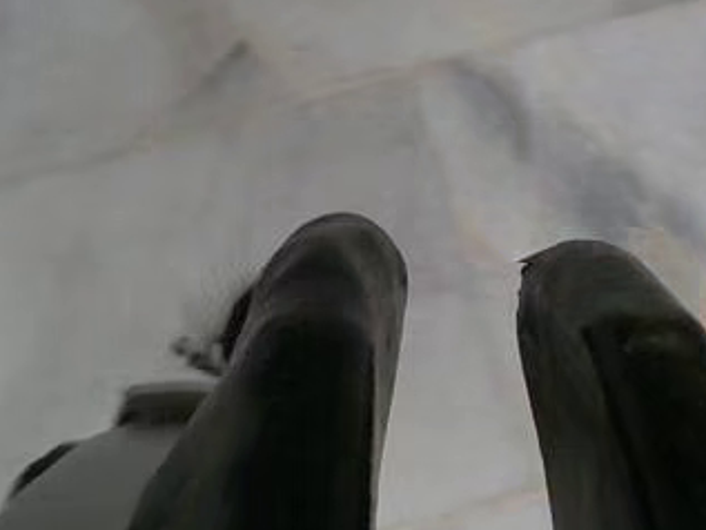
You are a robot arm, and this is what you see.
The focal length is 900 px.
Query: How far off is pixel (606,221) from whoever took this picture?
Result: 649 millimetres or so.
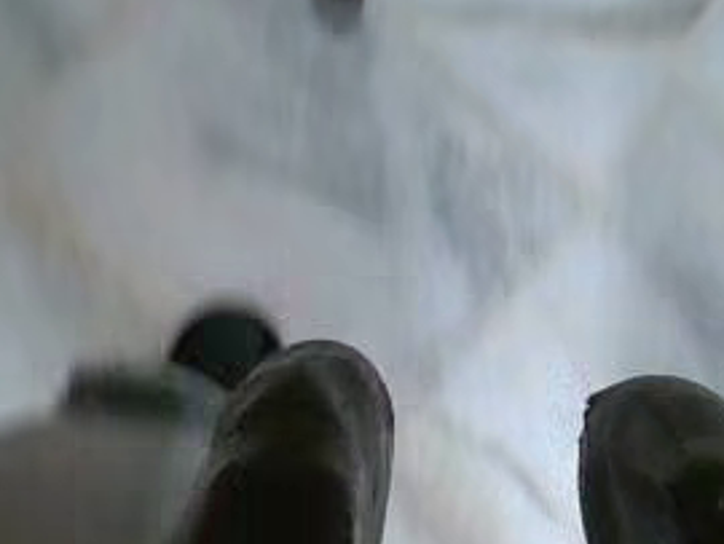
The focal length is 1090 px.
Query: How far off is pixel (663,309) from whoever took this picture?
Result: 642 millimetres or so.
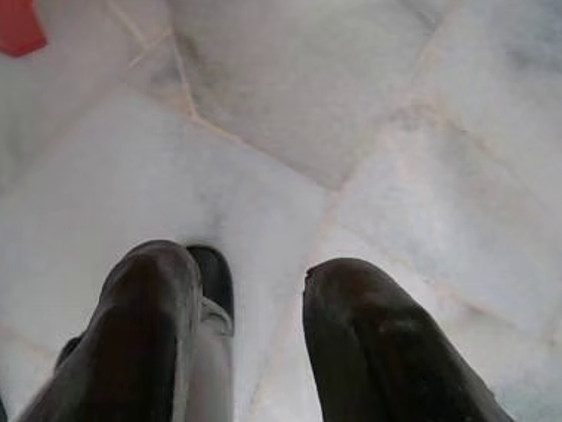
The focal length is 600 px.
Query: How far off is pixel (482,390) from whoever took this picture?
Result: 95 millimetres or so.
